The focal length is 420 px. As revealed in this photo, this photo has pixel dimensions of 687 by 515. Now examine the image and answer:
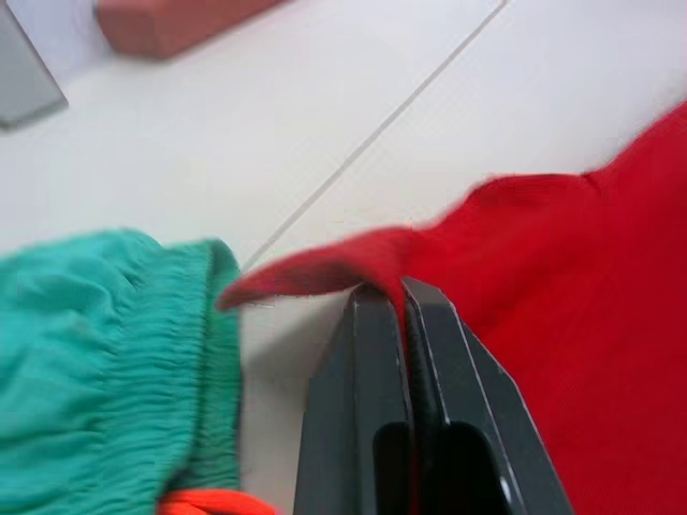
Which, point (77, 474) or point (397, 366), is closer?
point (397, 366)

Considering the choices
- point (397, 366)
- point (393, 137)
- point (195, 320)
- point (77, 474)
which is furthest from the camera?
point (393, 137)

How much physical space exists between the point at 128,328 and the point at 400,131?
199 millimetres

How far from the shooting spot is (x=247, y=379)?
15.0 cm

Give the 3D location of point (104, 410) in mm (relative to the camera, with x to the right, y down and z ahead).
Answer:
(-70, 45, 122)

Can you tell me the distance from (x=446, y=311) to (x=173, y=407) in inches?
3.63

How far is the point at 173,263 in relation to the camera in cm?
17.3

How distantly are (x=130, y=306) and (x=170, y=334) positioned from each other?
0.073ft

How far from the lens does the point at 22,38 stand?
1.150 feet

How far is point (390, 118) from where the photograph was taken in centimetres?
28.6

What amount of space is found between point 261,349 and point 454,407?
0.112 meters

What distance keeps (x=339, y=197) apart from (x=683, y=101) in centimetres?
19.5

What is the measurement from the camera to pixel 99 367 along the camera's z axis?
0.133 m

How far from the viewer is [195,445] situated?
0.120 m

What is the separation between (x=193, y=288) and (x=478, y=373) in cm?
12.6

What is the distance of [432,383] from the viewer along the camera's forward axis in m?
0.062

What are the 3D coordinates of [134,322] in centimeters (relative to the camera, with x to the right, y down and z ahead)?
(-7.3, 2.3, 14.8)

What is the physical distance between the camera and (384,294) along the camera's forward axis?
7.8 cm

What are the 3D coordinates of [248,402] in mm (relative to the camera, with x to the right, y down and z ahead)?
(-32, 49, 143)

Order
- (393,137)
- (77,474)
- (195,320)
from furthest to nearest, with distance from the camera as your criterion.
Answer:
(393,137) → (195,320) → (77,474)

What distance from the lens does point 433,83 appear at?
314mm

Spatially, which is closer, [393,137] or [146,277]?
[146,277]
